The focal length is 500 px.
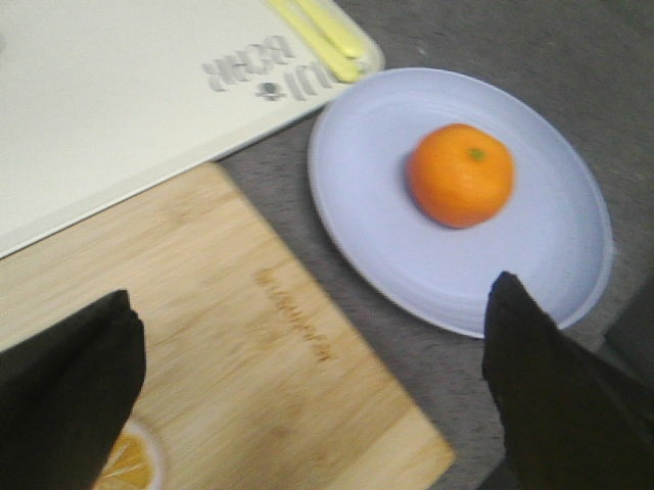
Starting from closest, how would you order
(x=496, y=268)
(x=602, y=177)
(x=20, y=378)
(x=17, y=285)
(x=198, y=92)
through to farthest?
(x=20, y=378)
(x=17, y=285)
(x=496, y=268)
(x=198, y=92)
(x=602, y=177)

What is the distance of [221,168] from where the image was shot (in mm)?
356

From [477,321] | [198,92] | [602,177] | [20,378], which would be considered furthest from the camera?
[602,177]

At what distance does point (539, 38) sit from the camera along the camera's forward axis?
498 mm

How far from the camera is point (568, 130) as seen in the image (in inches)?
17.47

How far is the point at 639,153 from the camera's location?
0.448 metres

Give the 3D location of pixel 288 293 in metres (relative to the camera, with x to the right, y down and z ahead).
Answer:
(-0.024, 0.044, 0.311)

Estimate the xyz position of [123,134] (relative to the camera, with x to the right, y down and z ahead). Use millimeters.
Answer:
(-143, -62, 352)

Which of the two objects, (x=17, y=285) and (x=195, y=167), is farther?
(x=195, y=167)

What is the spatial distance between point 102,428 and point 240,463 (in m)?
0.199

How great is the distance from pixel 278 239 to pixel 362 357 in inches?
3.74

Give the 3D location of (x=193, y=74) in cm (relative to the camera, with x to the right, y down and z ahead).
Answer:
(-10.4, -11.5, 39.0)

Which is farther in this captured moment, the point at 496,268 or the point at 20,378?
the point at 496,268

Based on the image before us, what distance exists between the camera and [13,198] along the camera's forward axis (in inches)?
12.38

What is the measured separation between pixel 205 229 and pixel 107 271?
0.062 meters

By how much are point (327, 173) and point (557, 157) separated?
0.191 m

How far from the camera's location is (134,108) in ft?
1.195

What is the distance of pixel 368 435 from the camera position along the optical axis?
0.927ft

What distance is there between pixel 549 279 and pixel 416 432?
5.99 inches

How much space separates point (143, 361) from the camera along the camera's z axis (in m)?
0.101

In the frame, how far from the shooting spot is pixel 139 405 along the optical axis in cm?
26.6

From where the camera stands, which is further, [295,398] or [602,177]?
[602,177]

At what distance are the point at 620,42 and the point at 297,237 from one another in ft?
1.380
